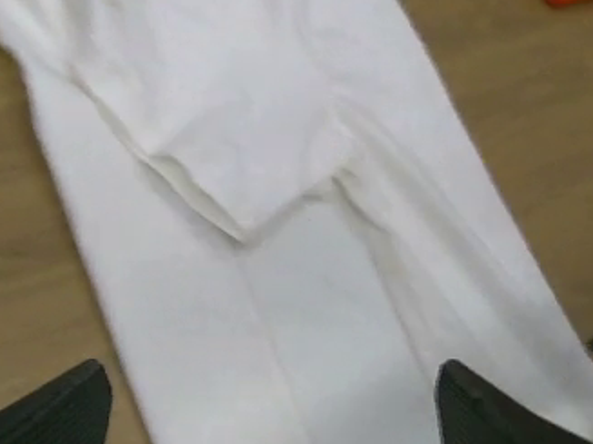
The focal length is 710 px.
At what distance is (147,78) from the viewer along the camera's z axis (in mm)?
423

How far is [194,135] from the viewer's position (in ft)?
1.374

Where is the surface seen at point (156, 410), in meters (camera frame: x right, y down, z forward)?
(-0.071, 0.095, 0.352)

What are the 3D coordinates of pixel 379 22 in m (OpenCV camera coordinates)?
(0.057, -0.136, 0.501)

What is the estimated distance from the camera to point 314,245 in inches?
16.45

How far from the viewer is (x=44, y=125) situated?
39.1 cm

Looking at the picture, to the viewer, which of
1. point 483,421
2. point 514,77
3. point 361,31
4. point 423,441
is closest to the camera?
point 483,421

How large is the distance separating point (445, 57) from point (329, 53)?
0.300 feet

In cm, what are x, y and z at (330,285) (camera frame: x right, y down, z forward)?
(2.0, 3.7, 41.2)

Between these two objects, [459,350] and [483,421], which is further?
[459,350]

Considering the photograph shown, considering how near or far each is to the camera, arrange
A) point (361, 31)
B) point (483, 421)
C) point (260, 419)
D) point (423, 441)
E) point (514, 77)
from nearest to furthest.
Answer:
point (483, 421) < point (260, 419) < point (423, 441) < point (361, 31) < point (514, 77)

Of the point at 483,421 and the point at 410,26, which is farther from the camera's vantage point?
the point at 410,26

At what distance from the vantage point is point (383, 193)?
0.447 metres

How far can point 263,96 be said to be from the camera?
0.445 metres

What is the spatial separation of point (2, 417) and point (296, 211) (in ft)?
1.049

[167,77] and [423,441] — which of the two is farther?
[167,77]

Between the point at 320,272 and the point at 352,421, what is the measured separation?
87mm

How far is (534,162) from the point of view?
0.503 meters

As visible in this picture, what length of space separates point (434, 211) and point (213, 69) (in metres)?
0.163

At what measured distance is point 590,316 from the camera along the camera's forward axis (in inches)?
18.43

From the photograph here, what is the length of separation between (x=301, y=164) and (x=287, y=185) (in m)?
0.018

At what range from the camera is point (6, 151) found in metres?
0.381

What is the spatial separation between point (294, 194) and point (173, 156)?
0.243ft
